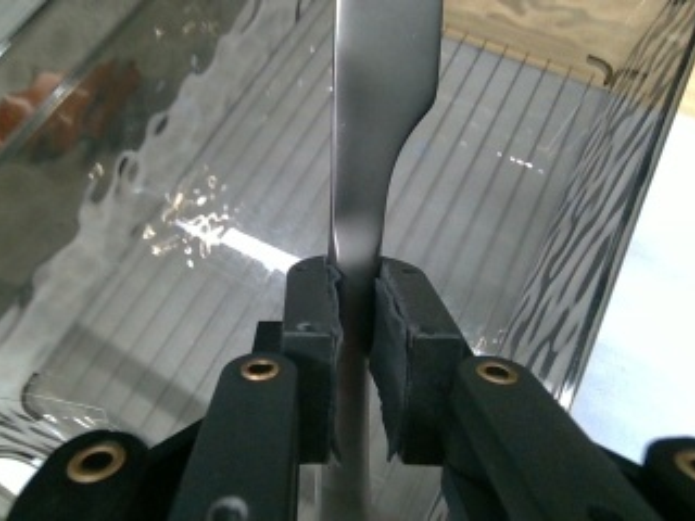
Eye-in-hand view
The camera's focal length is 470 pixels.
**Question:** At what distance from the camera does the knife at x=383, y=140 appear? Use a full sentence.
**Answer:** The knife at x=383, y=140 is at a depth of 9.4 cm.

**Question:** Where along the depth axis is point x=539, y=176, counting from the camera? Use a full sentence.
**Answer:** The photo places point x=539, y=176 at a depth of 20.5 cm.

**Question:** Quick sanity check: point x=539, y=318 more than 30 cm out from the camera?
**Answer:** nope

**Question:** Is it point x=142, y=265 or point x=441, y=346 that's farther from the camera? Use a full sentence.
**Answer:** When point x=142, y=265 and point x=441, y=346 are compared by camera distance, the farther is point x=142, y=265.

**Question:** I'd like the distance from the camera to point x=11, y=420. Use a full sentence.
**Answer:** The depth of point x=11, y=420 is 15.0 cm.

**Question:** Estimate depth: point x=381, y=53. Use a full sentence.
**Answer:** From the viewpoint of this photo, point x=381, y=53 is 9.4 cm away.

